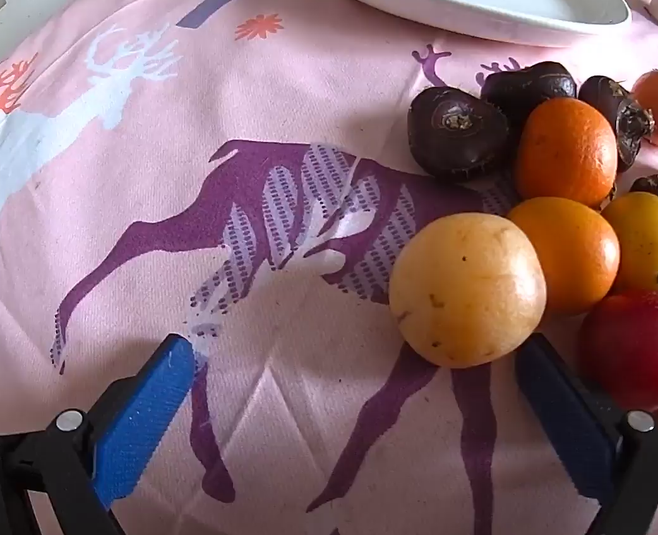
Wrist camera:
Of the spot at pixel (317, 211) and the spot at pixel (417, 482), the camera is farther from the spot at pixel (317, 211).
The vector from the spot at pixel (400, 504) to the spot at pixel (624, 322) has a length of 8.0 centimeters.
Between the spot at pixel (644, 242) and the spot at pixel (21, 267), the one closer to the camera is the spot at pixel (644, 242).
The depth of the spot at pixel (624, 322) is 8.4 centimeters.
